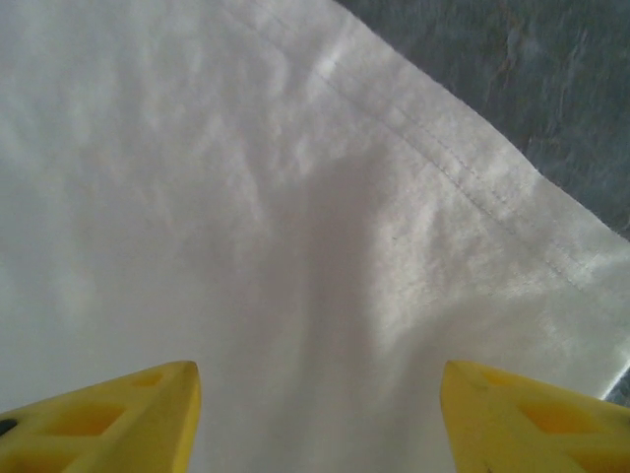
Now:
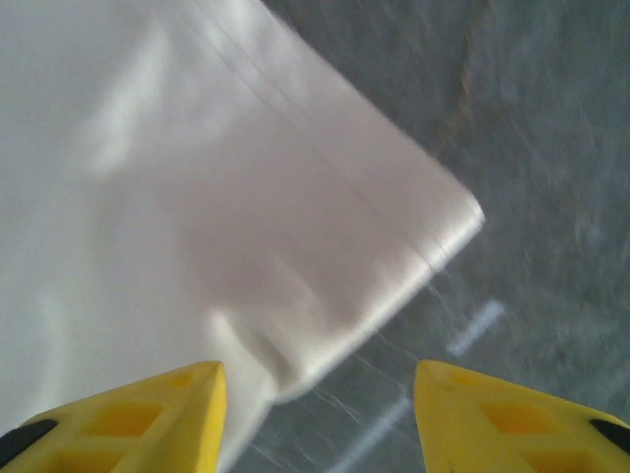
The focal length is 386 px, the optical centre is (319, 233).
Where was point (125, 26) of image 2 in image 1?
out of view
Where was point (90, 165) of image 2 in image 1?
out of view
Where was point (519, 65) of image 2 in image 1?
out of view
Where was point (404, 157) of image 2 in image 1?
out of view
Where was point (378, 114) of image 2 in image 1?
out of view
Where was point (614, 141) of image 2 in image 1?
out of view
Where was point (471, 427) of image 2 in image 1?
on the gripper
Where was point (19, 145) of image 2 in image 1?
out of view
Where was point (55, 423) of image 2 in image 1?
on the gripper
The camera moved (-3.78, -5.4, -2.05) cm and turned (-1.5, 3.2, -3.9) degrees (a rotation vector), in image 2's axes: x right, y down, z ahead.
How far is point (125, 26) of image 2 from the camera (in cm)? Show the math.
Same point in image 1: out of view, so can't triangulate
Depth: about 12.7 cm
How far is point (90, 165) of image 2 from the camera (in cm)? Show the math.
Same point in image 1: out of view, so can't triangulate
Depth: about 13.3 cm
